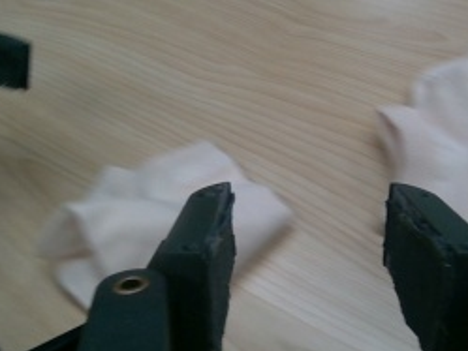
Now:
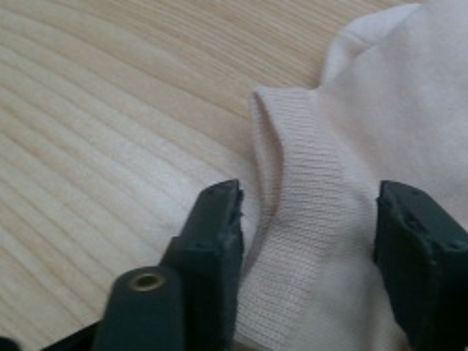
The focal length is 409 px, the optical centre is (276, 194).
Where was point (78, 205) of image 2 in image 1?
[287, 175]
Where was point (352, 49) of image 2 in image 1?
[430, 85]
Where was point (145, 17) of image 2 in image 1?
[298, 79]
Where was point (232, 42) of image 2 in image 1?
[352, 87]
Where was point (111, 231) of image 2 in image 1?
[308, 185]
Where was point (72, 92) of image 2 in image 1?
[268, 121]
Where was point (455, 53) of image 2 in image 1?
out of view
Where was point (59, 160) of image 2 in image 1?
[271, 154]
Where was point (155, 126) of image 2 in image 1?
[318, 134]
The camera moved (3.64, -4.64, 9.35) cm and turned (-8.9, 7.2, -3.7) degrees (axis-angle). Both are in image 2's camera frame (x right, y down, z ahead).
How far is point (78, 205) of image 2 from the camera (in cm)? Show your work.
In image 1: (287, 175)
Lens distortion: small
Without the rotation = (287, 175) rotated by (8.9, -7.2, 3.7) degrees = (238, 109)
Shift in x = 238 - 78 = 160 px
Pixels from centre = 238 - 276 = -38 px
Depth = (focal length · move right - pixels from centre · move ahead) / shift = (409 · 3.64 - (-38) · 9.35) / 160 = (1488.76 - (-355.3)) / 160 = 1844.06 / 160 = 11.5 cm
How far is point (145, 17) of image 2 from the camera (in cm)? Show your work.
In image 1: (298, 79)
Lens distortion: small
Without the rotation = (298, 79) rotated by (8.9, -7.2, 3.7) degrees = (256, 7)
Shift in x = 256 - 145 = 111 px
Pixels from centre = 256 - 276 = -20 px
Depth = (focal length · move right - pixels from centre · move ahead) / shift = (409 · 3.64 - (-20) · 9.35) / 111 = (1488.76 - (-187)) / 111 = 1675.76 / 111 = 15.1 cm
